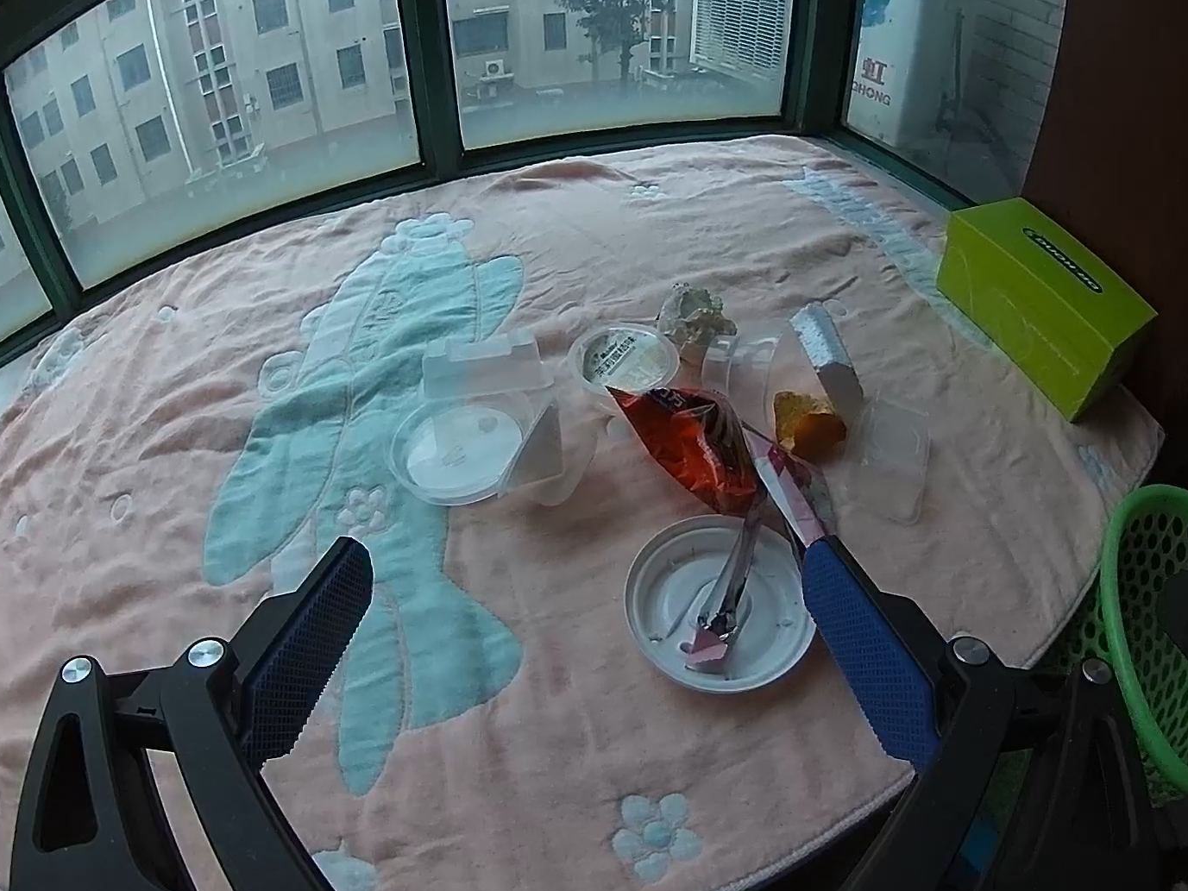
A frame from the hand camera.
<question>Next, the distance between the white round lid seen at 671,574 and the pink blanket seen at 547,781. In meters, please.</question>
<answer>0.121 metres</answer>
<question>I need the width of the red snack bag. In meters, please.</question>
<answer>0.048 metres</answer>
